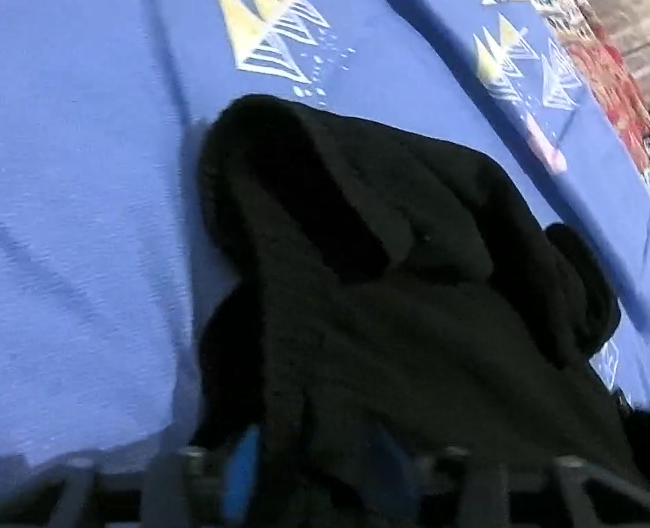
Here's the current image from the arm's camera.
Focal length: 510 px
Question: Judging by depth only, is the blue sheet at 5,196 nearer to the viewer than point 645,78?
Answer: yes

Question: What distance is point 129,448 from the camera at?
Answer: about 152 millimeters

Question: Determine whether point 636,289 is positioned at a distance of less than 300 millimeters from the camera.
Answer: no

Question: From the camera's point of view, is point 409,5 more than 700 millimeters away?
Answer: no

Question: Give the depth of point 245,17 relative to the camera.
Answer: about 283 millimeters

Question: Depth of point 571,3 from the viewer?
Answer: about 704 millimeters

